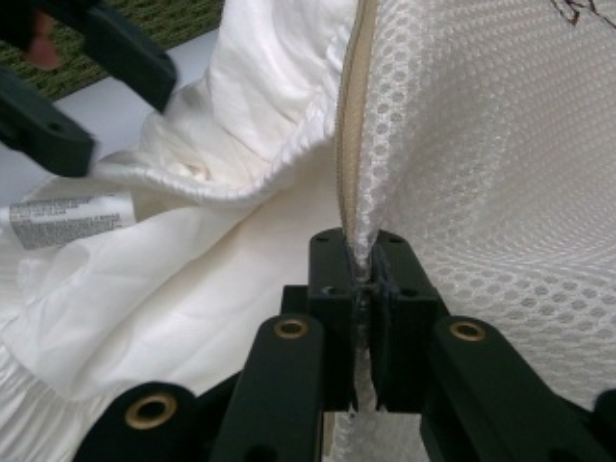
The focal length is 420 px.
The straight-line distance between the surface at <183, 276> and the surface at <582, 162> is 192 mm.
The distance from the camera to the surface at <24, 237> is 181 mm.
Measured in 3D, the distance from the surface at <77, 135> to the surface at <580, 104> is 215 mm.
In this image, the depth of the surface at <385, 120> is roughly 111 mm.
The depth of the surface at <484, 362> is 63 mm.
